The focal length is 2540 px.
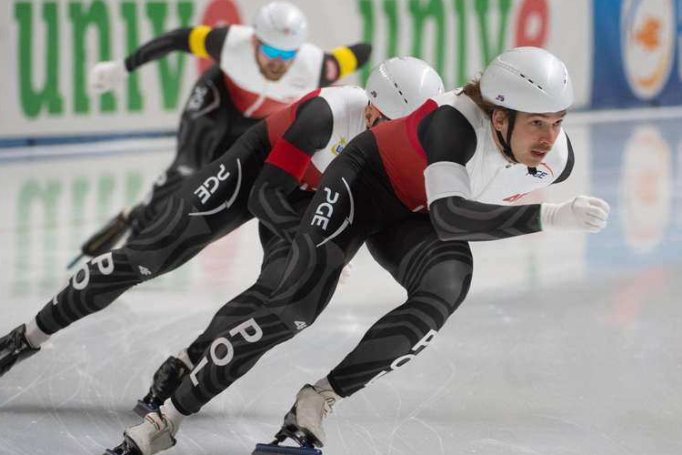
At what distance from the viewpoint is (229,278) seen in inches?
484

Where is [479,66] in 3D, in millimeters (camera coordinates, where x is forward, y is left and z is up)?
(30287, -1652, 1912)

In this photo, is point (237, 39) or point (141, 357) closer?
point (141, 357)

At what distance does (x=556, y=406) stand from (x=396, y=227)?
94 centimetres

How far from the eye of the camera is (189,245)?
25.7 feet

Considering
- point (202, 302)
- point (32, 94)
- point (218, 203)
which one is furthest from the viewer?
point (32, 94)

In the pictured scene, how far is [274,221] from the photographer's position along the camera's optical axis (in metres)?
7.77

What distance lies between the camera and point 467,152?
22.2 feet

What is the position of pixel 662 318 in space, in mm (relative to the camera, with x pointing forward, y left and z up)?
(10542, -1334, -375)

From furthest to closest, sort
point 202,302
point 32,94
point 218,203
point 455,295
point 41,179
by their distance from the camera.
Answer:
point 32,94
point 41,179
point 202,302
point 218,203
point 455,295

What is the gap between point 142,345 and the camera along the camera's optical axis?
376 inches

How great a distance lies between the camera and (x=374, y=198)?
7337 millimetres

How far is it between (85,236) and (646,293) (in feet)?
13.8

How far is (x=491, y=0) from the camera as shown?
30513 mm

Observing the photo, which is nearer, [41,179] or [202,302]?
[202,302]

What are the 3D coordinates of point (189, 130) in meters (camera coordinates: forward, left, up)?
(12.57, 0.75, 0.48)

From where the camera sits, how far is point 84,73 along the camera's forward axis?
23.9 metres

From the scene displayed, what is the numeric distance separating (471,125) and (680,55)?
94.4 ft

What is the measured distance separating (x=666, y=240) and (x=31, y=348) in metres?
6.97

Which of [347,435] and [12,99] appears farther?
[12,99]

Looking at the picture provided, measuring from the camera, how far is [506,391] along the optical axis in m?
8.34

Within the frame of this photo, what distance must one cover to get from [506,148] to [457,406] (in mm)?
1324

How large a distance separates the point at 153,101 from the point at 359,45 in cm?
1255
